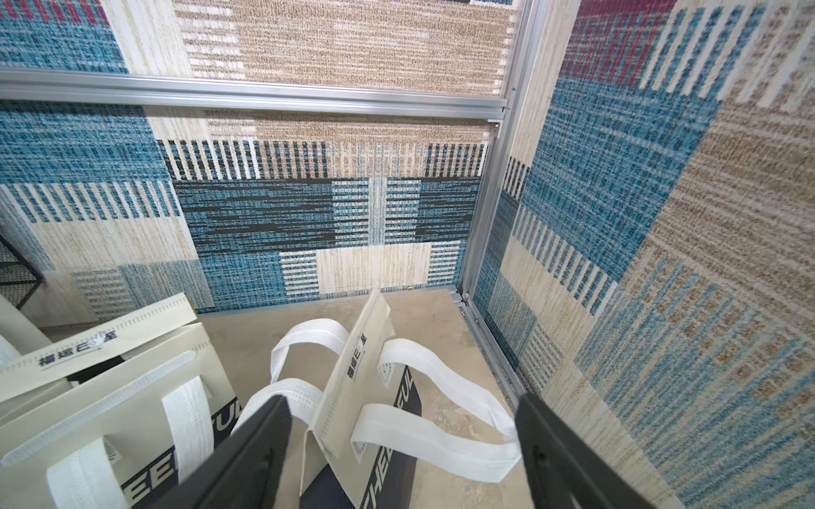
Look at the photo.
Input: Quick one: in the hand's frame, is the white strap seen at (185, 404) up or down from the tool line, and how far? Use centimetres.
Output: 11.2 down
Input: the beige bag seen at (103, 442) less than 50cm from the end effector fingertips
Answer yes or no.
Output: Yes.
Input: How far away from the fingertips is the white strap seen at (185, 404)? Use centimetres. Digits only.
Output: 22.3
